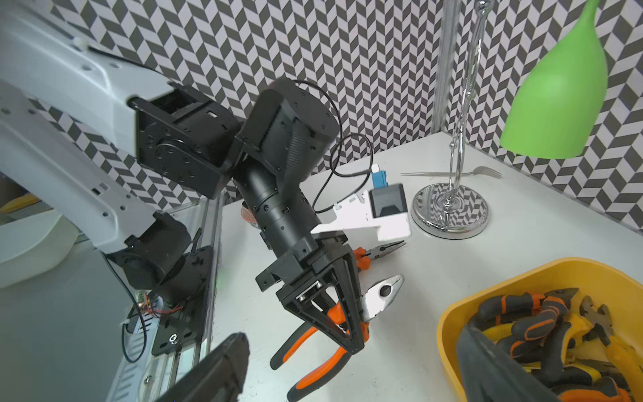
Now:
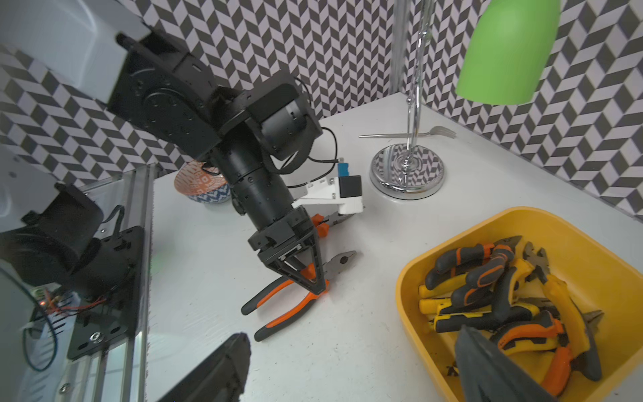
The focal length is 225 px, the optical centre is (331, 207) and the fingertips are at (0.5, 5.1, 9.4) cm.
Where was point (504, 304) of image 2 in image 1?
[555, 362]
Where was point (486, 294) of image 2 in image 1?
[535, 349]
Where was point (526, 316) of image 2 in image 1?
[585, 380]
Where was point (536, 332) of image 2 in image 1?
[596, 399]
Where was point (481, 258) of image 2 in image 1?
[530, 309]
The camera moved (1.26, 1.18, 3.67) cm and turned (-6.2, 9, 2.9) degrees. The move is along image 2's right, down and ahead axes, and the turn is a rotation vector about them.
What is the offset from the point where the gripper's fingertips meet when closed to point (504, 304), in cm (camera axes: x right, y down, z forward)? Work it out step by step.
In image 1: (555, 362)
Lens distortion: small, but non-square pixels can throw off triangulation
Depth: about 23.1 cm
Right of the camera: about 17.7 cm
Down from the camera: about 9.3 cm
Offset = (right, down, depth) - fingertips = (17.7, 9.3, 23.1) - (0.5, 5.1, 9.4) = (17.2, 4.2, 13.7) cm
Is that point where the fingertips would close? no
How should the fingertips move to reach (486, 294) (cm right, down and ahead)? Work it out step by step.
In image 1: (535, 349)
Lens distortion: small, but non-square pixels can throw off triangulation
Depth: about 25.0 cm
Right of the camera: about 17.1 cm
Down from the camera: about 9.0 cm
Offset = (right, down, depth) - fingertips = (17.1, 9.0, 25.0) - (0.5, 5.1, 9.4) = (16.6, 3.9, 15.6) cm
Is that point where the fingertips would close? no
